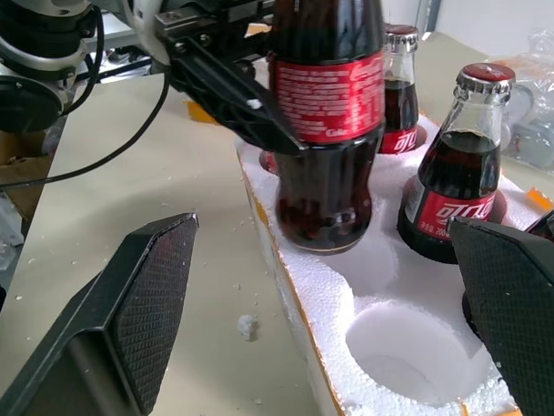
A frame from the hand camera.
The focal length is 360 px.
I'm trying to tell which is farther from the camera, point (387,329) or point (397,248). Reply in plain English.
Checking point (387,329) against point (397,248), the farther from the camera turns out to be point (397,248).
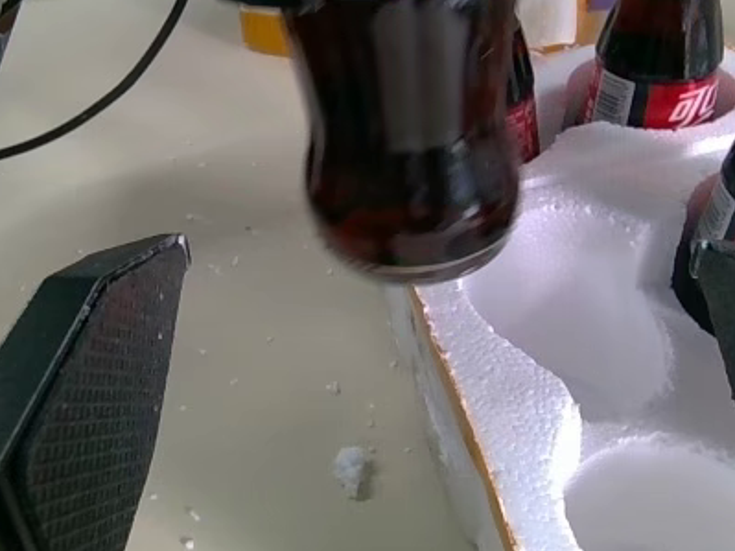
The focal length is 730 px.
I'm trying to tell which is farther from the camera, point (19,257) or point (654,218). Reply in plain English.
Checking point (19,257) against point (654,218), the farther from the camera turns out to be point (19,257).
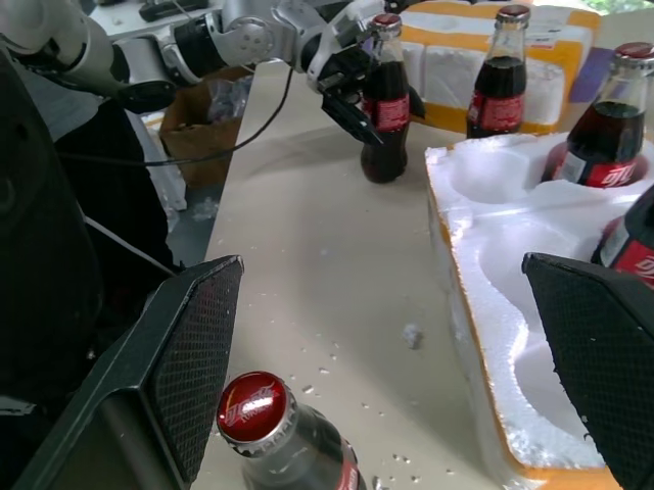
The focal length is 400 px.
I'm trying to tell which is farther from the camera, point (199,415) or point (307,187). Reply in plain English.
Checking point (199,415) against point (307,187), the farther from the camera turns out to be point (307,187).
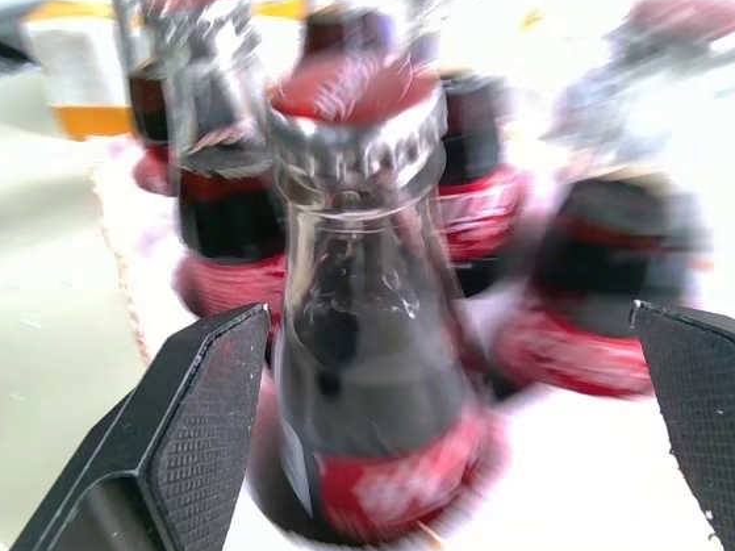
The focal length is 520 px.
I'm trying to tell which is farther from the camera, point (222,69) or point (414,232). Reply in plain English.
Checking point (222,69) against point (414,232), the farther from the camera turns out to be point (222,69).
